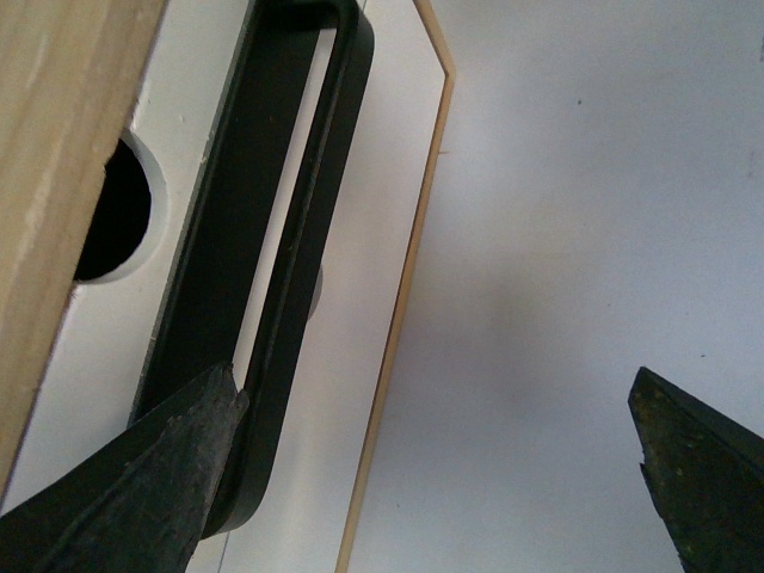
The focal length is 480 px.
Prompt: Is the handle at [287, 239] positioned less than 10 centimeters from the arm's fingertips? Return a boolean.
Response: true

